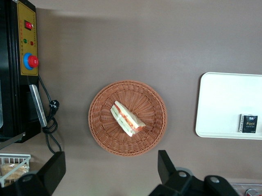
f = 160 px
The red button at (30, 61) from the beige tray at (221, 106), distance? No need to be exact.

~73 centimetres

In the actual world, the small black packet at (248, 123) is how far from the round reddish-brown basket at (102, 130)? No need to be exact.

~58 centimetres

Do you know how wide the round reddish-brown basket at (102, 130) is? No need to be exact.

~29 centimetres

